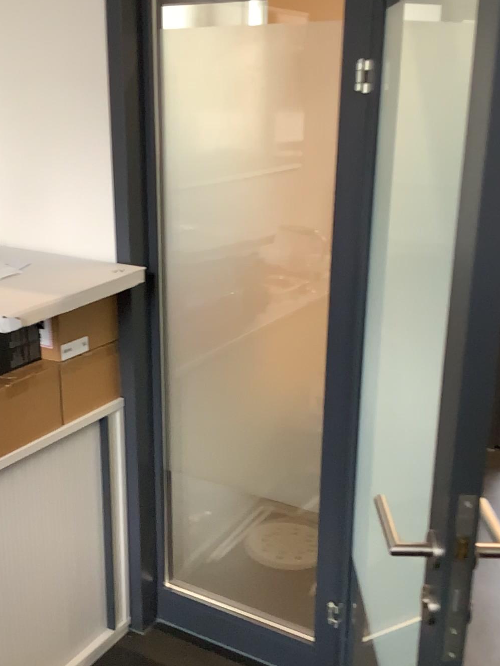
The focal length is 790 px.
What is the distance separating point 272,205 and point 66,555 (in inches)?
43.6

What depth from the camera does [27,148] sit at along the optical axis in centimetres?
220

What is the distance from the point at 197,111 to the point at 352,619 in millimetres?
1379

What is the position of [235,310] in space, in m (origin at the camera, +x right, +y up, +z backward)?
(-0.04, 0.06, -2.14)

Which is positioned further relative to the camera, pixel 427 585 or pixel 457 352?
pixel 427 585

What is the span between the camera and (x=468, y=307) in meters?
0.94

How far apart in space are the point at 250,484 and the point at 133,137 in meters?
1.01

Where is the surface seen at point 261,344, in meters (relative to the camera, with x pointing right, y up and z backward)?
(0.03, -0.03, -2.13)

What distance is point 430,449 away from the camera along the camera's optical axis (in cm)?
104

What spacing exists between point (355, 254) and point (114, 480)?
0.97m

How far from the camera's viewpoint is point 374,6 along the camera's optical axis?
169 cm

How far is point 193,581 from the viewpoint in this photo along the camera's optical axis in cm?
267

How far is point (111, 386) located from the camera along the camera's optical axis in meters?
2.19

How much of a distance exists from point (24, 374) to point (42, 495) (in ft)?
1.15

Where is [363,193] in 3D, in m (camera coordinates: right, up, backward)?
(0.25, 0.31, -1.80)

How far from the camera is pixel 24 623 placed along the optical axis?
205 centimetres

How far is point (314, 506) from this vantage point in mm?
2186

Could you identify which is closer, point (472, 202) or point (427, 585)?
point (472, 202)

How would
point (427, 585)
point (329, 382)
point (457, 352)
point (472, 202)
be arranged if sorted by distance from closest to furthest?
point (472, 202), point (457, 352), point (427, 585), point (329, 382)

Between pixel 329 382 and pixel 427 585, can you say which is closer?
pixel 427 585

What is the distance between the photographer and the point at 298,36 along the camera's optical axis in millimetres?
1852

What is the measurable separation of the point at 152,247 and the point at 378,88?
750 millimetres

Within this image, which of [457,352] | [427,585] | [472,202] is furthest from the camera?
[427,585]
